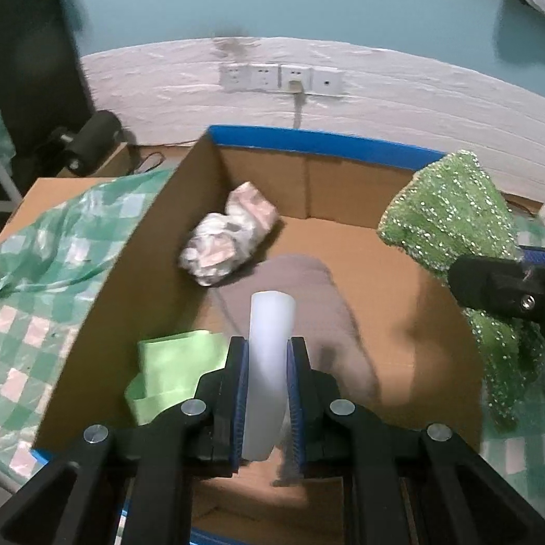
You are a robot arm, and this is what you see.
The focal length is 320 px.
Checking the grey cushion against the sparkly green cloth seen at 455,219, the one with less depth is the sparkly green cloth.
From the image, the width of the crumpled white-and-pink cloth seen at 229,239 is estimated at 2.3 in.
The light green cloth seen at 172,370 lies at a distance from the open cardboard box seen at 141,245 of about 3.9 in.
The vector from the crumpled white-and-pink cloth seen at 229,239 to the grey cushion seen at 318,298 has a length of 3.5 in.
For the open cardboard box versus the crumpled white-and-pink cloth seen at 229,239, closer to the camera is the open cardboard box.
